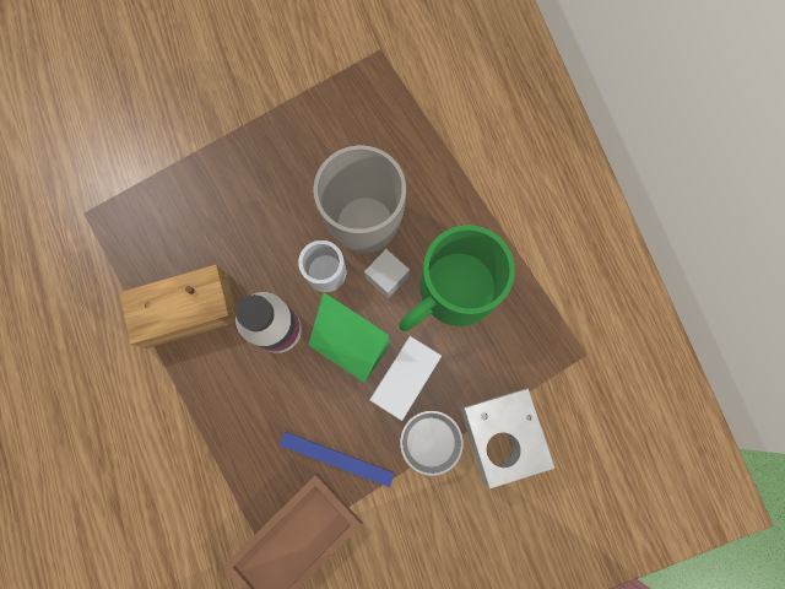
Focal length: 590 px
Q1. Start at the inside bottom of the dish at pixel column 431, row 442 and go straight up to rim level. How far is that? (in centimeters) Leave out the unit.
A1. 1.4

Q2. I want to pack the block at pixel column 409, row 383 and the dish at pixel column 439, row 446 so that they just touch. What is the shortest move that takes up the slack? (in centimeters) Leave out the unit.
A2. 0.5

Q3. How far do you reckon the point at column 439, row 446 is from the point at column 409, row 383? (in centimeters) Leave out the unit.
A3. 7.7

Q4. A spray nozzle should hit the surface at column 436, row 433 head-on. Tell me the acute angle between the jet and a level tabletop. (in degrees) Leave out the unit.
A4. 90

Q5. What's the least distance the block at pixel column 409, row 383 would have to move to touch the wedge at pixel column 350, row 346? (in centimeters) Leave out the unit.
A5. 1.4

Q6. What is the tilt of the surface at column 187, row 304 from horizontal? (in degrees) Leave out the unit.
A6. 0

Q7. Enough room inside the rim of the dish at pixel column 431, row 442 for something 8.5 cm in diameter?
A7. No.

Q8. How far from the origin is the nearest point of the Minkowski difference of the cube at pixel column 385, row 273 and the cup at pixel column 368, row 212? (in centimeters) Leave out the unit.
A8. 0.4

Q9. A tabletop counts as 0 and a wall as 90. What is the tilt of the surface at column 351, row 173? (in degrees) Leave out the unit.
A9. 86

